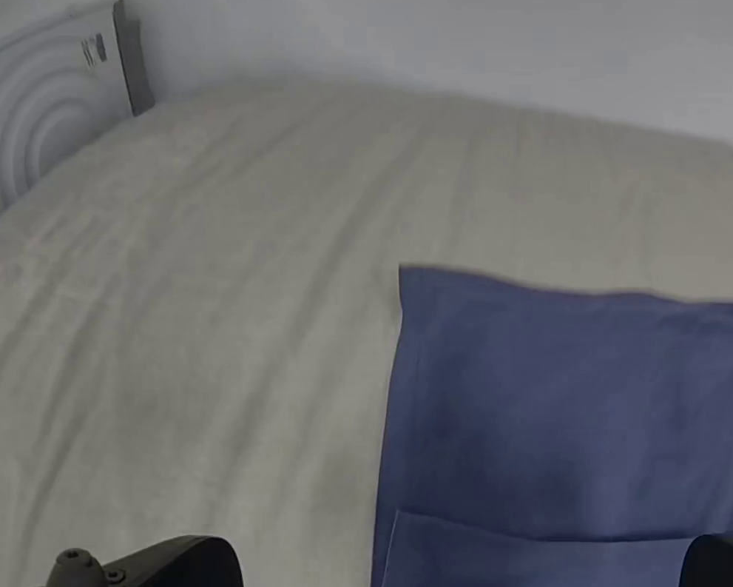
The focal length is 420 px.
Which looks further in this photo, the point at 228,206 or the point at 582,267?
the point at 228,206

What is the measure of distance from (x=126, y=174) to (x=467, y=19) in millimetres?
745

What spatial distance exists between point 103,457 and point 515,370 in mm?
314

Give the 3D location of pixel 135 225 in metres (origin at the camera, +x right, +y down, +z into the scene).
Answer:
(-0.294, -0.089, 0.486)

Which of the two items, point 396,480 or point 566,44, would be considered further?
point 566,44

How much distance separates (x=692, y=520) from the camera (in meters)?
0.181

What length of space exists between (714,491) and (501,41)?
93.1 centimetres

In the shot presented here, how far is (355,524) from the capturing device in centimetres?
21.9

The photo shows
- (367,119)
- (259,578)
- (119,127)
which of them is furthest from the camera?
(119,127)

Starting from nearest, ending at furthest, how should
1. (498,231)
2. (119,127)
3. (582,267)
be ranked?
(582,267) < (498,231) < (119,127)

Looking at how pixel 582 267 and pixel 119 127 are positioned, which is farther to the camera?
pixel 119 127

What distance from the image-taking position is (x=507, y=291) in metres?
0.344

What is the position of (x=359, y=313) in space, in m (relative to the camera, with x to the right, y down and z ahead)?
(-0.006, 0.016, 0.338)

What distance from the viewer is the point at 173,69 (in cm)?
108.6

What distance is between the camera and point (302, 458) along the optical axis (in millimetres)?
253

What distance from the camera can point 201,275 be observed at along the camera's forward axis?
0.395m

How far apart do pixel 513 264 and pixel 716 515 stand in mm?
273

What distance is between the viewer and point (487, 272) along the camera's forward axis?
36.2 cm

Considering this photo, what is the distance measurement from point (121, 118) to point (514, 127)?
3.450 feet

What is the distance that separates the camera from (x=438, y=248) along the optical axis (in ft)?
1.296

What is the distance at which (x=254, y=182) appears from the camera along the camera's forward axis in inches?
21.02

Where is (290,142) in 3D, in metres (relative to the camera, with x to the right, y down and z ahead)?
(-0.126, -0.236, 0.638)

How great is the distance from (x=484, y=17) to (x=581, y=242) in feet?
2.232
